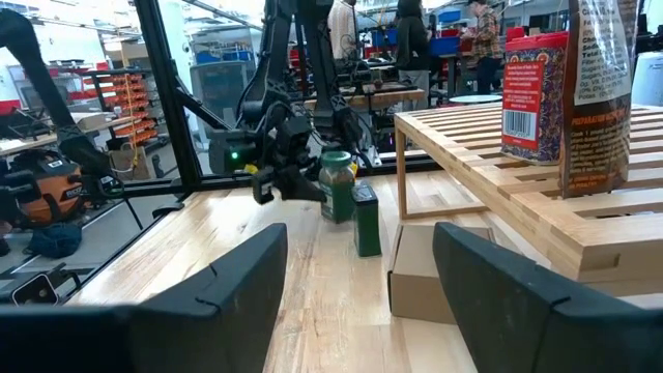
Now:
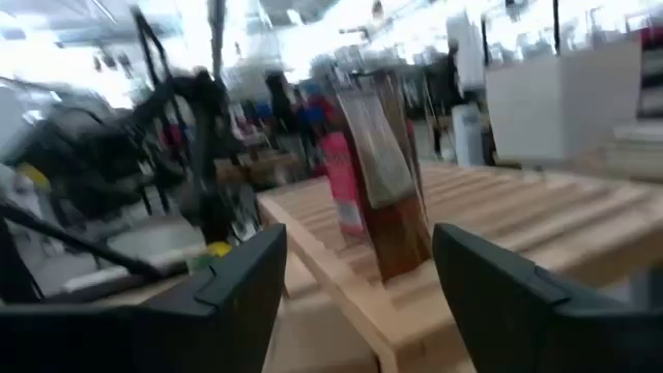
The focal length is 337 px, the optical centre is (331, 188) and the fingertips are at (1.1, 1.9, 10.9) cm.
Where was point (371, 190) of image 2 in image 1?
[581, 87]
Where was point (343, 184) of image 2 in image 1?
[523, 95]
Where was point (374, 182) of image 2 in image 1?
[588, 80]
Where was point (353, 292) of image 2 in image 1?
[525, 199]
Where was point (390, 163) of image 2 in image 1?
[613, 61]
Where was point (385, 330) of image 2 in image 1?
[573, 234]
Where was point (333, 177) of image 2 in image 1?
[509, 88]
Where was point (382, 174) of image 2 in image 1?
[602, 72]
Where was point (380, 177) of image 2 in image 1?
[598, 75]
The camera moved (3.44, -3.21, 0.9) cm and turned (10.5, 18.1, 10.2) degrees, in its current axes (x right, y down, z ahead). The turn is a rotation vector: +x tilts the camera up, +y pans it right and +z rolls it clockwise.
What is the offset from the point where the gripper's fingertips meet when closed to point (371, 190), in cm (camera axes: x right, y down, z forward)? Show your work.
In image 1: (581, 87)
Lens distortion: small
Without the rotation = (581, 87) rotated by (-10.5, -18.1, -10.2) degrees = (426, 135)
Shift in x = 426 - 371 = 55 px
Pixels from centre = 426 - 331 = 95 px
Depth = (focal length * move right - pixels from centre * move ahead) / shift = (337 * 3.44 - 95 * 0.9) / 55 = (1159.28 - 85.5) / 55 = 1073.78 / 55 = 19.5 cm
Right of the camera = (x - centre x) * depth / focal length = (371 - 331) * 19.5 / 337 = 2.3 cm
Down from the camera = (y - centre y) * depth / focal length = (190 - 188) * 19.5 / 337 = 0.1 cm
From the fingertips = (right, down, depth) - fingertips = (2.3, 0.1, 19.5) - (1.1, 1.9, 10.9) = (1.2, -1.8, 8.6) cm
Would the fingertips close on that exact spot? no
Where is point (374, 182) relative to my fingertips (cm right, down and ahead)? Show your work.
In image 1: (588, 80)
Lens distortion: small
Without the rotation = (588, 80) rotated by (-10.5, -18.1, -10.2) degrees = (429, 129)
Shift in x = 429 - 374 = 55 px
Pixels from centre = 429 - 331 = 98 px
Depth = (focal length * move right - pixels from centre * move ahead) / shift = (337 * 3.44 - 98 * 0.9) / 55 = (1159.28 - 88.2) / 55 = 1071.08 / 55 = 19.5 cm
Right of the camera = (x - centre x) * depth / focal length = (374 - 331) * 19.5 / 337 = 2.5 cm
Down from the camera = (y - centre y) * depth / focal length = (182 - 188) * 19.5 / 337 = -0.3 cm
From the fingertips = (right, down, depth) - fingertips = (2.5, -0.3, 19.5) - (1.1, 1.9, 10.9) = (1.4, -2.2, 8.6) cm
Would the fingertips close on that exact spot? no
